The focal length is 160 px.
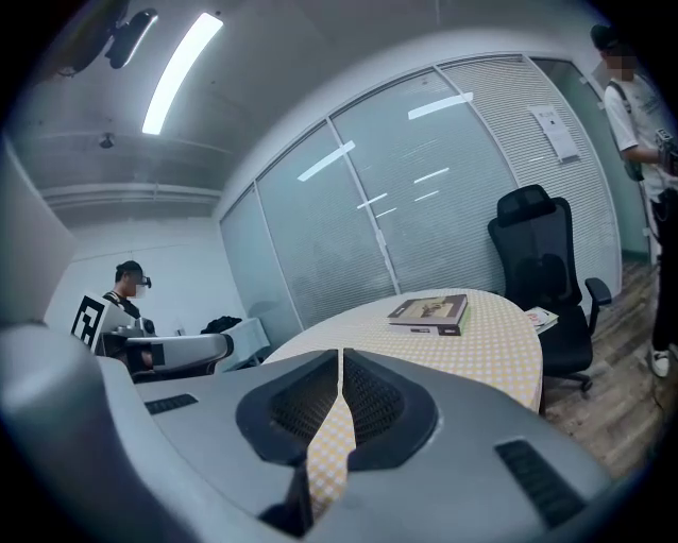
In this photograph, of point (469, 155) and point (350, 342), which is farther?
point (469, 155)

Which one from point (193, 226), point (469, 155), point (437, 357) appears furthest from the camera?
point (193, 226)

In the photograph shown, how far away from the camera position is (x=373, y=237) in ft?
3.906

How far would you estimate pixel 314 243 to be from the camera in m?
1.435

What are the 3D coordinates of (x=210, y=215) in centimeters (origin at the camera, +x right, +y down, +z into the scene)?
(-213.3, -93.9, 219.1)

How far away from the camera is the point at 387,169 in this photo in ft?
3.438

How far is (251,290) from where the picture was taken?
202.0 cm

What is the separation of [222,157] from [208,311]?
2.372 m

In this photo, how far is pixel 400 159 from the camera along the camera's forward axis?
0.992 m

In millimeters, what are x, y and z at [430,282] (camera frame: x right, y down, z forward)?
(656, 76, 1056)

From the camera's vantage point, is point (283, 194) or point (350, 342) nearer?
point (350, 342)

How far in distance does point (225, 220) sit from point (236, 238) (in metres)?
0.423

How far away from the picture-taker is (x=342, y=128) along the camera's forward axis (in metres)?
1.122

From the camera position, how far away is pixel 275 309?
1.846 metres

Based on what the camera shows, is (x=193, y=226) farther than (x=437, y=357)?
Yes

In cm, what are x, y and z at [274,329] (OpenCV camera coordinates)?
(-83.2, 75.6, 193.6)

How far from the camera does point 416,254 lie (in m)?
1.075

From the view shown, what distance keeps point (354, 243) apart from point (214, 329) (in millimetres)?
2130

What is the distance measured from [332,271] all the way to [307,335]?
67.7 cm

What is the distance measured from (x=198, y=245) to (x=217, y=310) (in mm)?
1014

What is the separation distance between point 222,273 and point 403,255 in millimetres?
2483

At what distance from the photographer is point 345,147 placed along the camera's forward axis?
1148 millimetres

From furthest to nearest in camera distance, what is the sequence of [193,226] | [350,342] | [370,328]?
1. [193,226]
2. [370,328]
3. [350,342]
